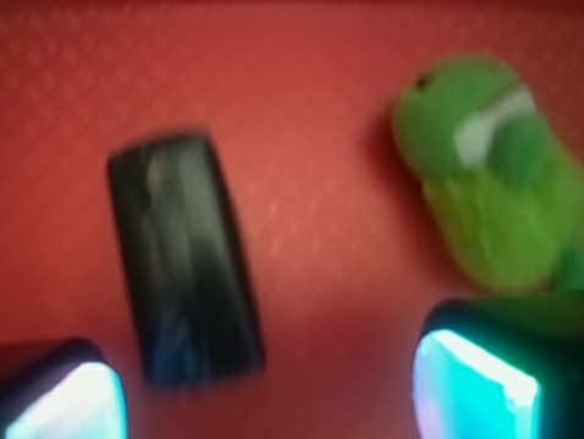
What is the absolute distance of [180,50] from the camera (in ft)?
0.387

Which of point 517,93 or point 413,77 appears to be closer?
point 517,93

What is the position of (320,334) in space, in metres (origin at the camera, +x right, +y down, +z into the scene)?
(0.008, 0.033, 0.115)

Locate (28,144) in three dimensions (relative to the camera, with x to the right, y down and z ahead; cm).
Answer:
(-7.6, -2.1, 11.0)

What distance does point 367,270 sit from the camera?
0.389 ft

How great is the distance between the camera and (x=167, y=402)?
10.8 cm

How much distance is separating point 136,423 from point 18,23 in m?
0.122

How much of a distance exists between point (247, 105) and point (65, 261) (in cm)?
6.8

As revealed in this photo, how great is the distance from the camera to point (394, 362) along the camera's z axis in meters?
0.117

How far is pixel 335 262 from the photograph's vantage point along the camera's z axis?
11.8cm

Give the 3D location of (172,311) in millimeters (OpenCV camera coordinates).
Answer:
(-29, 22, 95)

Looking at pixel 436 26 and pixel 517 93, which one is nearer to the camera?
pixel 517 93

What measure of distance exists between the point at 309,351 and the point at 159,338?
43 mm

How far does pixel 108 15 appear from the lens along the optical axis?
116mm

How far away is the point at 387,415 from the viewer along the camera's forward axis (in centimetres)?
11.5

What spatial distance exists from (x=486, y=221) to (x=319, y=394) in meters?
0.065

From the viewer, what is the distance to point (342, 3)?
12.6 cm

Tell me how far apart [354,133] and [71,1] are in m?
0.094

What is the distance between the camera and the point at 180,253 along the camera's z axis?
9.7 centimetres
